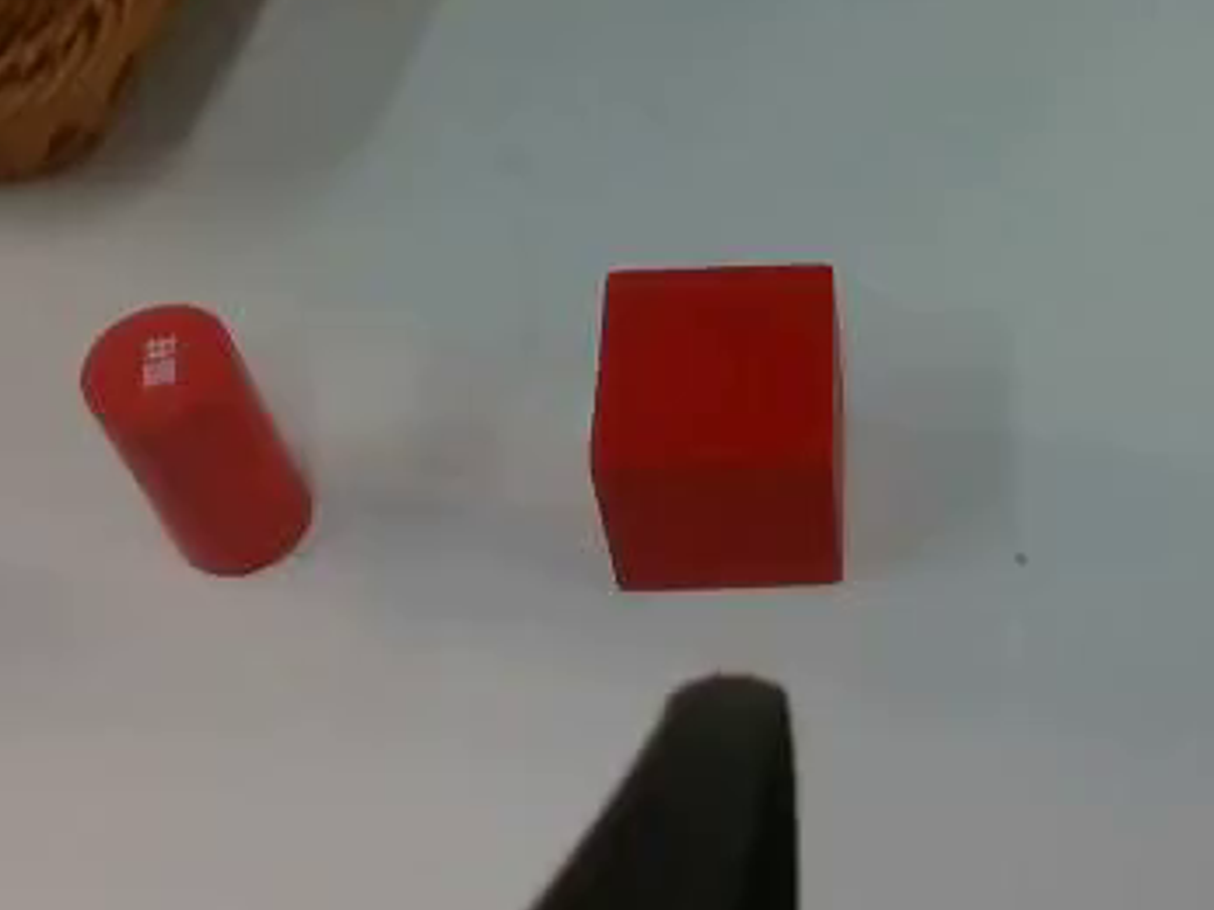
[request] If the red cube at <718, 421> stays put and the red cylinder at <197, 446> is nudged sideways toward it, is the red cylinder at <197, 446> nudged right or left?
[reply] right
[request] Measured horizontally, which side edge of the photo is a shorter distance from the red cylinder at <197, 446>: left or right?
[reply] left
